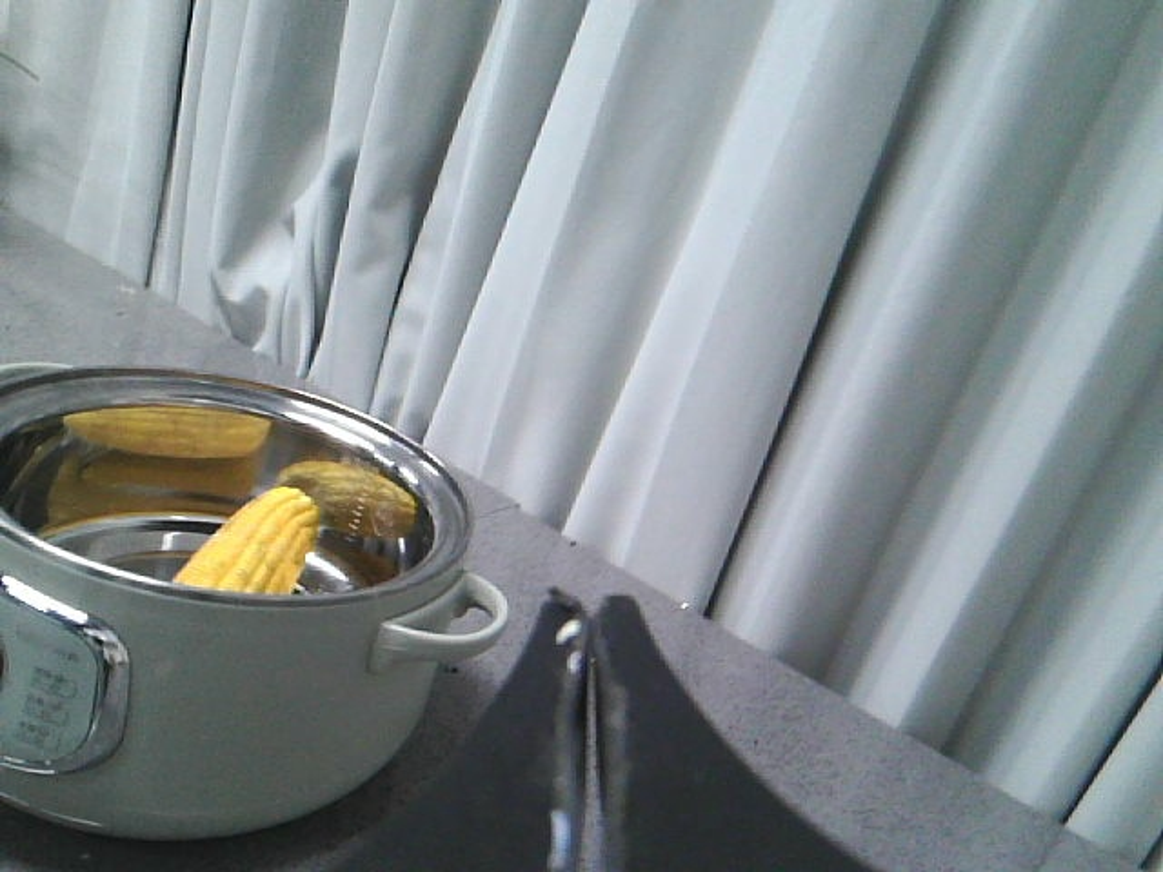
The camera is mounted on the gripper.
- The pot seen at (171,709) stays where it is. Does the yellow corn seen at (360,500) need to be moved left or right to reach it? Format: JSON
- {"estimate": "left"}
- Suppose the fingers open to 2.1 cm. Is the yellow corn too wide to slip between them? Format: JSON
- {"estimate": true}
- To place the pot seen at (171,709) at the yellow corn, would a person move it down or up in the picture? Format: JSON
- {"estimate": "up"}
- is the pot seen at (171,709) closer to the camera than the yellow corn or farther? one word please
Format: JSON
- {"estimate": "closer"}
